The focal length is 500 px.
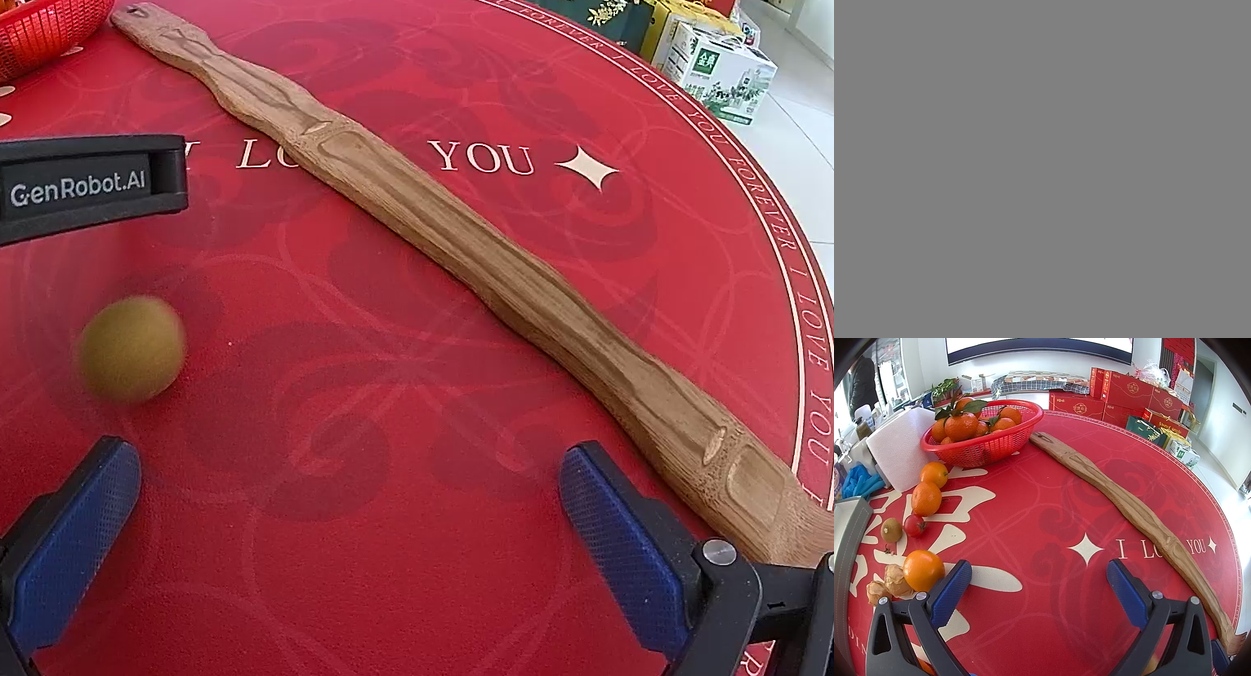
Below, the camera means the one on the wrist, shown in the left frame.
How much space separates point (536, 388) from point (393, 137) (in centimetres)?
11.2

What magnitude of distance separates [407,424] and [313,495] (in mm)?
29

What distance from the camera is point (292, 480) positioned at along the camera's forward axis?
11.1 cm

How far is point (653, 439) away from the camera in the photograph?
117mm

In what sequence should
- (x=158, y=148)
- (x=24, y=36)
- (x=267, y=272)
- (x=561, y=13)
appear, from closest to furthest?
(x=158, y=148), (x=267, y=272), (x=24, y=36), (x=561, y=13)

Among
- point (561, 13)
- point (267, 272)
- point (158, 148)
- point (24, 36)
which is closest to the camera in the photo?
point (158, 148)

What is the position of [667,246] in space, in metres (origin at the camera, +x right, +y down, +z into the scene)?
(0.095, -0.032, 0.170)

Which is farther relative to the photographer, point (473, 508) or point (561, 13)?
point (561, 13)

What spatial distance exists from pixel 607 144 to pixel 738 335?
0.336ft

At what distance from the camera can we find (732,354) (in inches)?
5.76

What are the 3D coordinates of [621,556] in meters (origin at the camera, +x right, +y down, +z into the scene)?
(0.040, 0.042, 0.085)

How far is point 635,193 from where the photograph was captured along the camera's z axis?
18.5 centimetres

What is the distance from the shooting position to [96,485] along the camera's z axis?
82mm

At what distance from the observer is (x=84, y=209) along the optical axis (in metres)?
0.087

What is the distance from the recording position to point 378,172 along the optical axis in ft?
0.523

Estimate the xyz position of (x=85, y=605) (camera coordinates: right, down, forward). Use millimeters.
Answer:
(-73, 65, 86)

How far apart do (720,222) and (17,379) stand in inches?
10.36

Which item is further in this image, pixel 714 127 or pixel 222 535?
pixel 714 127

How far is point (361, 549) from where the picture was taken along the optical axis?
0.105 m

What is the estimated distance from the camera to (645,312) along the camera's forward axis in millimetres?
151

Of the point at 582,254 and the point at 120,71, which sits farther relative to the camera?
the point at 120,71

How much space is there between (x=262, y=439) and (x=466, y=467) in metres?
0.049

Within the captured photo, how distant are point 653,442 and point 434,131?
14.1 cm
